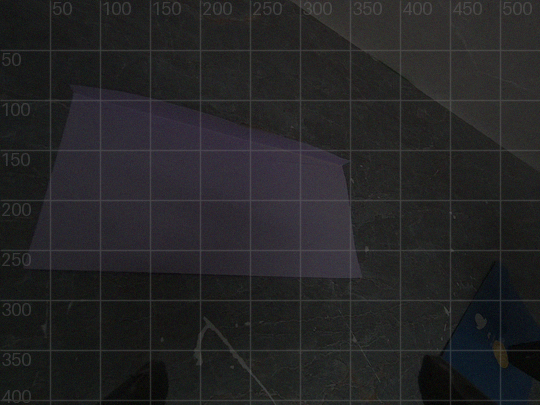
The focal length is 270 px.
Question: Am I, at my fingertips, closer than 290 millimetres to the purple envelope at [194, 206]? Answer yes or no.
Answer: Yes.

